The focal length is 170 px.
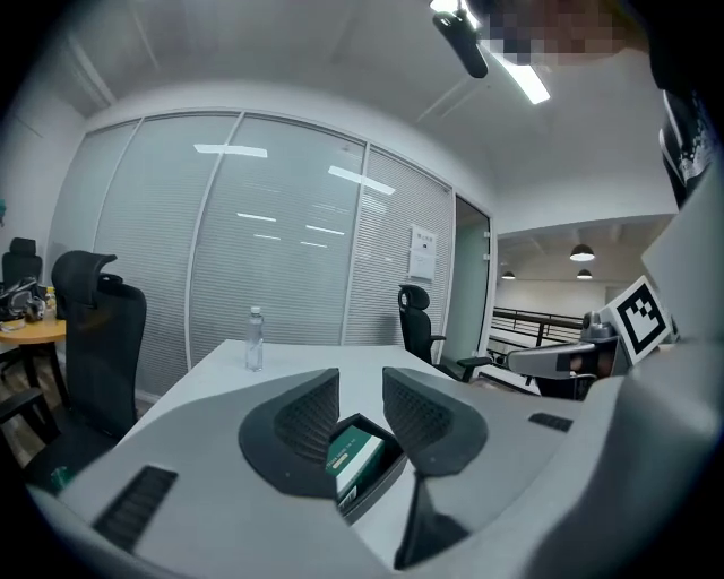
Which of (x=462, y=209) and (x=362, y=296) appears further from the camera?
(x=462, y=209)

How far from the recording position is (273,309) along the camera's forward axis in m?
1.05

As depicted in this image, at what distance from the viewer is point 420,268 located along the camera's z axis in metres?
1.49

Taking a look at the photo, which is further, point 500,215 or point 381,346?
point 500,215

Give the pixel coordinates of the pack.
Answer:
[356, 457]

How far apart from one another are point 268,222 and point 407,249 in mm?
1111

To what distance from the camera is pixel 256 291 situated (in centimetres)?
100.6

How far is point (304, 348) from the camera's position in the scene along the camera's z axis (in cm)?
82.8

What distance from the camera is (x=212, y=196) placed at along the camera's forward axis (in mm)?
852

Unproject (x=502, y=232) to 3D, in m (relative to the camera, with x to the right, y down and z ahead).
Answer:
(2.088, -0.801, 2.001)

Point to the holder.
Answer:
(384, 484)

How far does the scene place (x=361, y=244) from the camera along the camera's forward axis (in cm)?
127.3

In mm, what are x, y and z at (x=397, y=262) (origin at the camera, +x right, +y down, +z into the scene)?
(318, -204, 1403)

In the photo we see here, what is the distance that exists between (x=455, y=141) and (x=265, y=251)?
8.772 ft

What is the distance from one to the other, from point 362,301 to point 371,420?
93.9cm

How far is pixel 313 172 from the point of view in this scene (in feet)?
3.65

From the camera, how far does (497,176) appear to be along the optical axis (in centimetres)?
204.8

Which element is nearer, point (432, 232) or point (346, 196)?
point (346, 196)

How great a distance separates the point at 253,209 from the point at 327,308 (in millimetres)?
844
